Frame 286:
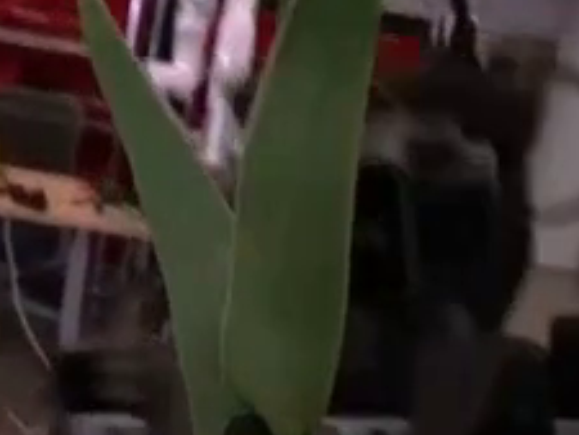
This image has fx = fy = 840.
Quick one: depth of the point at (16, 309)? About 3.44 m
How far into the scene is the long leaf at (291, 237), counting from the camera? About 0.11 m
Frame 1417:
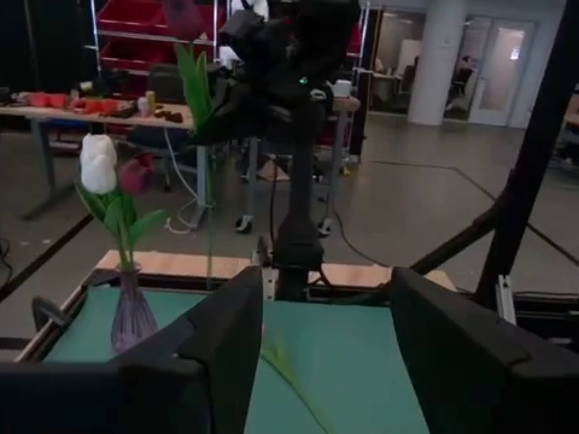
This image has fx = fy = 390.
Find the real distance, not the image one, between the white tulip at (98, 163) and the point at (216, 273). About 0.42 m
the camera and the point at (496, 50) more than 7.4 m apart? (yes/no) No
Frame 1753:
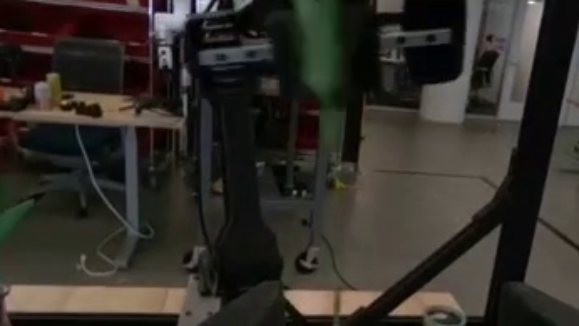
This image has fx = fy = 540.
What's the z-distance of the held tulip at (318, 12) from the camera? About 0.35 m
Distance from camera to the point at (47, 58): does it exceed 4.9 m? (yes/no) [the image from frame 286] No
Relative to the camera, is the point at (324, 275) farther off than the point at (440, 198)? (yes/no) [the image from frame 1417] No
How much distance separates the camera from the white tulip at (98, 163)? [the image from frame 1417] About 0.42 m
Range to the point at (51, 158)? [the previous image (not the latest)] About 3.27 m
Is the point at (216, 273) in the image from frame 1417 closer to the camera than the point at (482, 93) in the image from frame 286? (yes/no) No
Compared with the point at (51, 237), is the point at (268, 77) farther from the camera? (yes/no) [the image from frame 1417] No
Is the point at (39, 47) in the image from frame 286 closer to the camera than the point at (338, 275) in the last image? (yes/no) No
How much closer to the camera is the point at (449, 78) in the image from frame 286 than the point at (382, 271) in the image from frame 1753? 2.69 m
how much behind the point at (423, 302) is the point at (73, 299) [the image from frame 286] About 2.84 m
